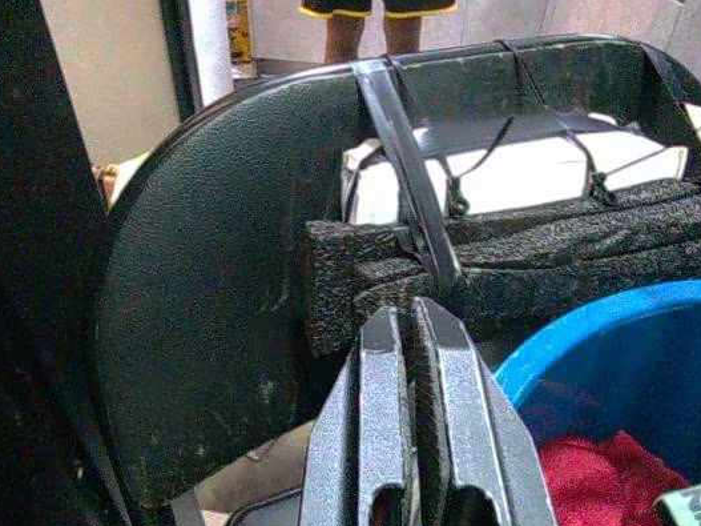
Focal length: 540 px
> Which of the point at x=518, y=446 and the point at x=200, y=434 is the camera farther from?
the point at x=200, y=434
> am i right that the point at x=201, y=187 is further from camera than the point at x=498, y=524
(Y/N)
Y
> At what distance from the camera does the point at x=206, y=421 appear, in m?
approx. 0.319 meters
> distance from camera to the point at x=343, y=161, in m?
approx. 0.298 meters
> How much distance lies between the point at x=343, y=161 and the point at x=201, y=187, point to point, in m?
approx. 0.077 meters
> What's the camera depth reading for the point at x=75, y=285, in m?
approx. 0.279 meters
